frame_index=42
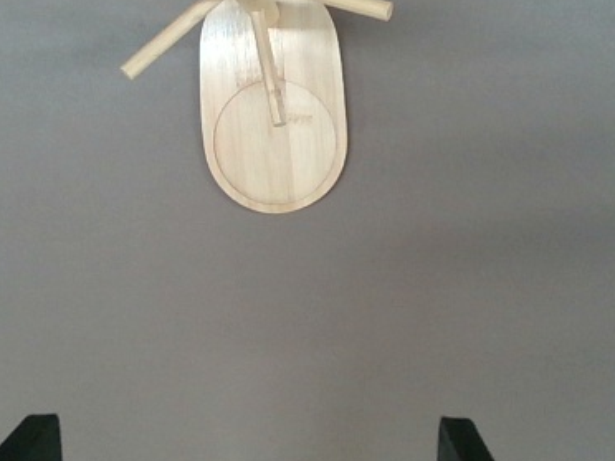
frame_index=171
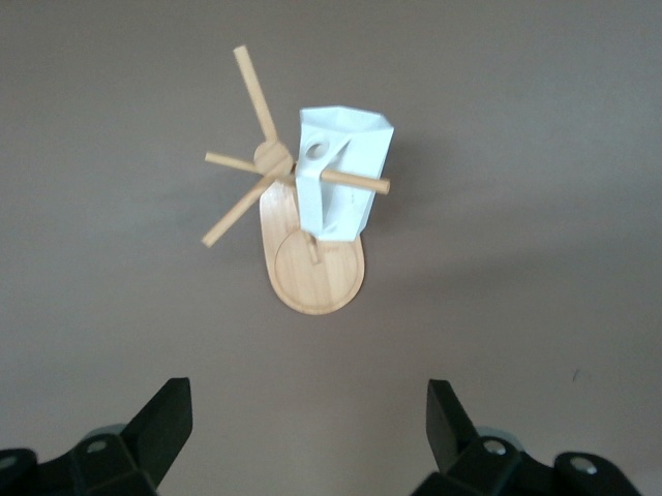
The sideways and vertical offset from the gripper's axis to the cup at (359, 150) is 30 millimetres right and 129 millimetres up.
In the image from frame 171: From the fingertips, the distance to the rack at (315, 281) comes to 409 millimetres.
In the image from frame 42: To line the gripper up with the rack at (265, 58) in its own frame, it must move 145 millimetres up.
